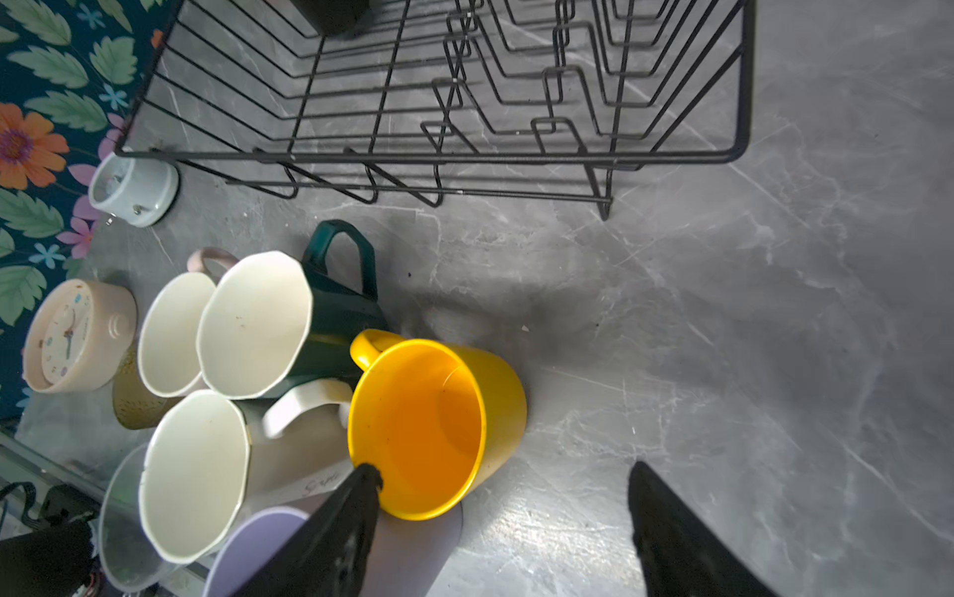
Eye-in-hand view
> Depth to the yellow mug at (438, 403), please. In centimetres, please.
26.0 centimeters.
> Verify: width of the dark green mug at (283, 320) > 20 centimeters? Answer yes or no.
No.
> Give me the direct distance from the dark green mug at (283, 320) to the white mug at (216, 473). In centimetres, please.
9.9 centimeters.
